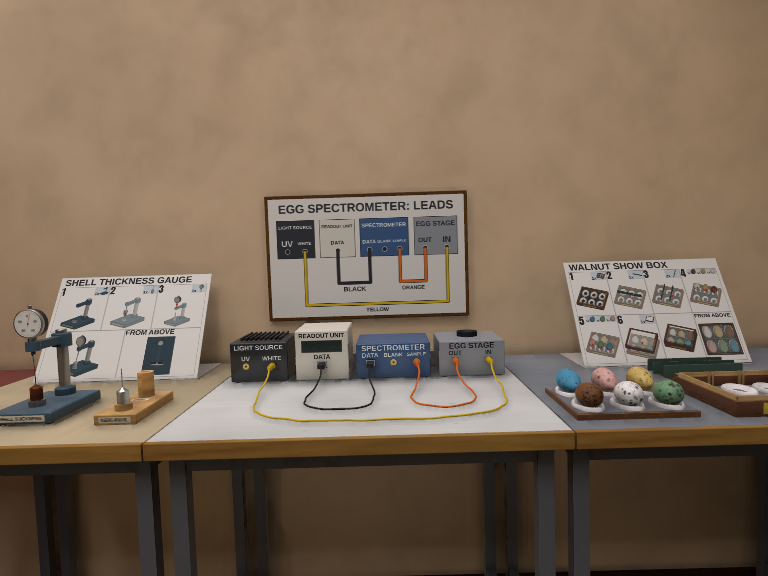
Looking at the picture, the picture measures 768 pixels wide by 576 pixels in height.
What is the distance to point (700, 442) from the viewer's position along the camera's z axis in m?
0.85

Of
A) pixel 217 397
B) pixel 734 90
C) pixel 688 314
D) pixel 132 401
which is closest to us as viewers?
pixel 132 401

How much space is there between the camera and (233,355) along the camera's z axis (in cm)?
125.1

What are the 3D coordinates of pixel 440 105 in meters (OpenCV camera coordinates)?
(0.160, -0.518, 1.462)

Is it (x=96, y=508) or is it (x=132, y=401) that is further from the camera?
(x=96, y=508)

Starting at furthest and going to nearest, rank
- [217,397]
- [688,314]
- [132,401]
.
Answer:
[688,314]
[217,397]
[132,401]

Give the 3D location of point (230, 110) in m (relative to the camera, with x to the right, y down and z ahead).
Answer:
(-0.437, -0.506, 1.467)

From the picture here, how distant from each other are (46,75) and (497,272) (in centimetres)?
140.5

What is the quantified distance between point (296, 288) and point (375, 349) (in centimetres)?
36.6

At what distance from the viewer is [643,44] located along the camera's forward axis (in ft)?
4.75

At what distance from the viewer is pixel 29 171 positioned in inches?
58.35

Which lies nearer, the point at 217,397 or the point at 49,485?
the point at 217,397

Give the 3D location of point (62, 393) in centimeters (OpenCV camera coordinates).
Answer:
(-68.2, 22.4, 109.2)

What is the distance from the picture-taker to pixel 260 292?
149.9 cm

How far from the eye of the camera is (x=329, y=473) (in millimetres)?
1531

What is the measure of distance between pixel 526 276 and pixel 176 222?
102.4 centimetres

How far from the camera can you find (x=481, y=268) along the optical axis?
4.888 feet

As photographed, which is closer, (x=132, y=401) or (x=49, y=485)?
(x=132, y=401)

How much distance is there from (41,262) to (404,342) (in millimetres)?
1095

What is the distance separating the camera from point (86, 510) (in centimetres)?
154.3

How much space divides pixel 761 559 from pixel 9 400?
2029 mm

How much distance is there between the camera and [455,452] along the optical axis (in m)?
0.85

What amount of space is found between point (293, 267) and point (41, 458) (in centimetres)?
77.8
